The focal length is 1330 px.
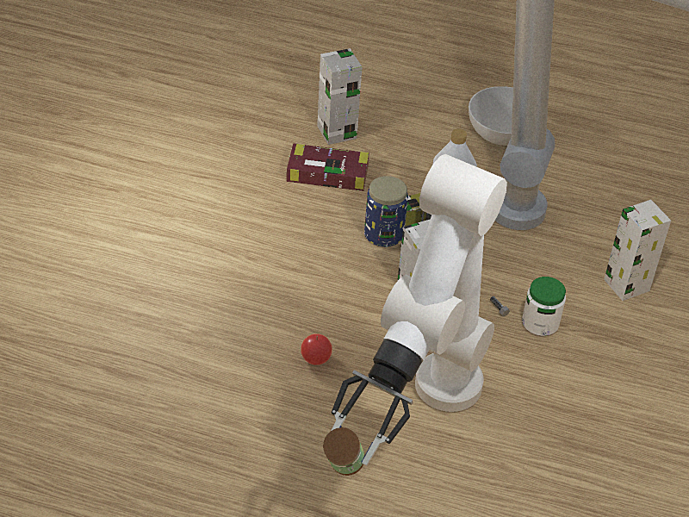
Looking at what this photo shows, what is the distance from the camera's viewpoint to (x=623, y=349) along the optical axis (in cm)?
266.3

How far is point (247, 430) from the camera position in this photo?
97.35 inches

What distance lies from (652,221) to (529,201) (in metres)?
0.321

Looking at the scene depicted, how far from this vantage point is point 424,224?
8.704 ft

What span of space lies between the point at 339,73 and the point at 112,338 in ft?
2.576

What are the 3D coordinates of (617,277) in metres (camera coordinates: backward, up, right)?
(-2.751, -0.040, 0.564)

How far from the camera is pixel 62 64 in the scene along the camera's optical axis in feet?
10.611

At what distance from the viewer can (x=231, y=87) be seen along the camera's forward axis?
3.202 meters

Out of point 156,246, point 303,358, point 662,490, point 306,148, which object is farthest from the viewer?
point 306,148

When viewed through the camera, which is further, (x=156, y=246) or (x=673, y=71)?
(x=673, y=71)

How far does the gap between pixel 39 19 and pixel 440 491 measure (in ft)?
5.558

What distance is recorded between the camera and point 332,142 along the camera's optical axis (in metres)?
3.068

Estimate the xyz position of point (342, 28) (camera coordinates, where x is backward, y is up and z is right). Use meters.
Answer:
(-3.400, 0.589, -0.005)

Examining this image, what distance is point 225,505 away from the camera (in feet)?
7.719

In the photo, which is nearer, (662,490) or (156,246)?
(662,490)

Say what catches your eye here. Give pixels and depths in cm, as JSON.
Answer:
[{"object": "jar", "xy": [386, 211], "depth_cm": 275.8}]

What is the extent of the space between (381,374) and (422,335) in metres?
0.093

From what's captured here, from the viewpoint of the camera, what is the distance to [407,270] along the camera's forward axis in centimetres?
268.7
